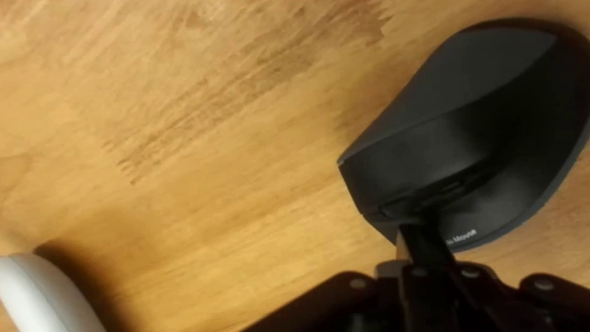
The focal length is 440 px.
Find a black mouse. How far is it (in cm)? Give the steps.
Pixel: (458, 162)
Opposite edges: (389, 239), (575, 31)
Apparent span = √((575 − 389)² + (239 − 31)²) = 279 px
True span ≈ 9.9 cm
Depth = focal length × true span ÷ apparent span = 440 × 9.9 ÷ 279 = 15.6 cm
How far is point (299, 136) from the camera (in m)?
0.187
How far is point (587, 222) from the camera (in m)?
0.192
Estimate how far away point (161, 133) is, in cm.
19.2
